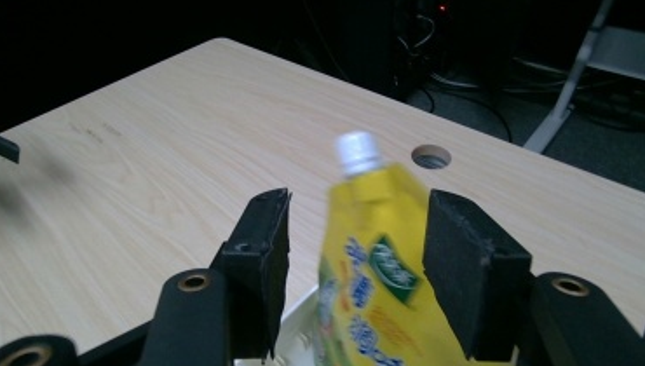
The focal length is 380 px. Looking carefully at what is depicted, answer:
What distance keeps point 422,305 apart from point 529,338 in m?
0.098

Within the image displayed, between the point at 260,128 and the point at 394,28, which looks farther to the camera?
the point at 394,28

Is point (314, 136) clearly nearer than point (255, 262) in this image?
No

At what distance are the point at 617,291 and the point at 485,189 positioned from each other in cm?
15.6

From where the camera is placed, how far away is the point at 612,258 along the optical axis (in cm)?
36.2

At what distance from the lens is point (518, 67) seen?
1916 mm

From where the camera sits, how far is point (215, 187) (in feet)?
1.526

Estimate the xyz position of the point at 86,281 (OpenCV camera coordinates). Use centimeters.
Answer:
(-23.9, 10.0, 37.8)

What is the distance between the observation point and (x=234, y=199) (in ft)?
1.470

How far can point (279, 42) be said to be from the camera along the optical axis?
1.613 m

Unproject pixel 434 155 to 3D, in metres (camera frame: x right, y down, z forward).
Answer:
(0.150, -0.036, 0.507)

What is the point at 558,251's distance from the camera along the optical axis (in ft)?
1.217

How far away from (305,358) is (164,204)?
255 mm

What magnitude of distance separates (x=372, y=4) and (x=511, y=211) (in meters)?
1.220

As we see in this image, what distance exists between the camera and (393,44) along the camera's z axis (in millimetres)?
1544

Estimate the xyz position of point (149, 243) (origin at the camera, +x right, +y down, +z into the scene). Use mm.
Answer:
(-189, 65, 409)

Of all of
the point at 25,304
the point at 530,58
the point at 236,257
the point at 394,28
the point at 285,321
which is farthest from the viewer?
the point at 530,58

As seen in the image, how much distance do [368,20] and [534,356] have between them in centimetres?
154.7

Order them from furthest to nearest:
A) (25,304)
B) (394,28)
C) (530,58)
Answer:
1. (530,58)
2. (394,28)
3. (25,304)

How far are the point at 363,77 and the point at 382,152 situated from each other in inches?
48.07

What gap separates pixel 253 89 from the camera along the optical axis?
630 mm

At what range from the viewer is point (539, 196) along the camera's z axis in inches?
16.76
